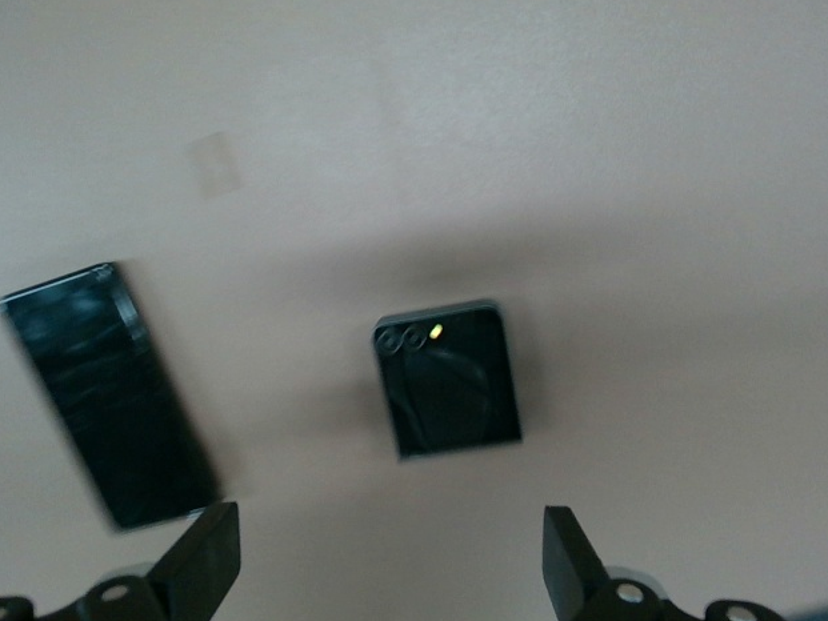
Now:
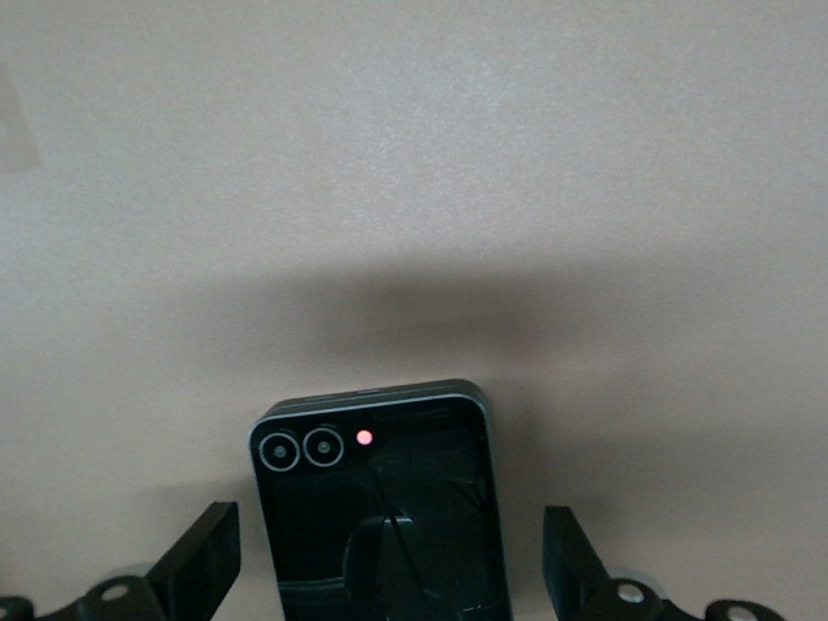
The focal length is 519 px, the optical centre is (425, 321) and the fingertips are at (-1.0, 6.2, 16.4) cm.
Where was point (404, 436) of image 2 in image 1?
[457, 330]
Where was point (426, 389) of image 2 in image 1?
[466, 301]
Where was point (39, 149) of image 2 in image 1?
[241, 178]
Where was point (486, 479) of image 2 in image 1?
[503, 353]
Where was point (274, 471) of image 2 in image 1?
[387, 353]
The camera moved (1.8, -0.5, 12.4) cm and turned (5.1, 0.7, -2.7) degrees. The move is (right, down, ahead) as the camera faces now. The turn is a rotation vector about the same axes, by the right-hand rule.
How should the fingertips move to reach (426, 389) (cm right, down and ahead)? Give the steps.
Match in image 1: (466, 301)
Lens distortion: small
Without the rotation = (466, 301) rotated by (-5.1, -0.7, 2.7) degrees = (459, 349)
Parallax in y = 349 - 389 = -40 px
Pixels from centre = 349 - 321 = 28 px
Depth = (focal length * move down - pixels from centre * move ahead) / parallax = (519 * (-0.5) - 28 * 12.4) / (-40) = (-259.5 - 347.2) / (-40) = -606.7 / (-40) = 15.2 cm
Right of the camera = (x - centre x) * depth / focal length = (426 - 425) * 15.2 / 519 = 0.0 cm
Down from the camera = (y - centre y) * depth / focal length = (389 - 321) * 15.2 / 519 = 2.0 cm
Offset = (right, down, depth) - fingertips = (0.0, 2.0, 15.2) - (-1.0, 6.2, 16.4) = (1.0, -4.2, -1.2) cm
Would the fingertips close on that exact spot? no
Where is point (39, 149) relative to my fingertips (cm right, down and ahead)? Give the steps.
Match in image 1: (241, 178)
Lens distortion: small
Without the rotation = (241, 178) rotated by (-5.1, -0.7, 2.7) degrees = (244, 218)
Parallax in x = 244 - 39 = 205 px
Pixels from centre = 244 - 425 = -181 px
Depth = (focal length * move right - pixels from centre * move ahead) / parallax = (519 * 1.8 - (-181) * 12.4) / 205 = (934.2 - (-2244.4)) / 205 = 3178.6 / 205 = 15.5 cm
Right of the camera: about -11.7 cm
Down from the camera: about -5.2 cm
Offset = (right, down, depth) - fingertips = (-11.7, -5.2, 15.5) - (-1.0, 6.2, 16.4) = (-10.7, -11.4, -0.9) cm
Would the fingertips close on that exact spot? no
